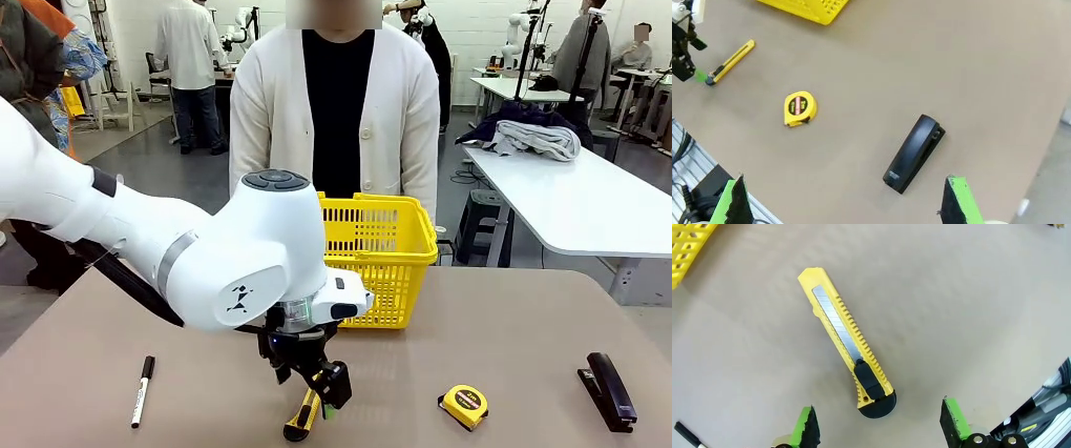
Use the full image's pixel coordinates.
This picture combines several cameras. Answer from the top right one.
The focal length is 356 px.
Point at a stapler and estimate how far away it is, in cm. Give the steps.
Location: (913, 153)
Opposite edges: (891, 187), (935, 120)
Span in the image = √((935 − 891)² + (187 − 120)²) = 80 px
Real span ≈ 11.4 cm
Depth = focal length × real span / span in the image = 356 × 11.4 / 80 = 50.7 cm
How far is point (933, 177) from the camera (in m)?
0.502
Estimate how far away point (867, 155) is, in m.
0.559
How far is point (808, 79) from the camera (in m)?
0.681
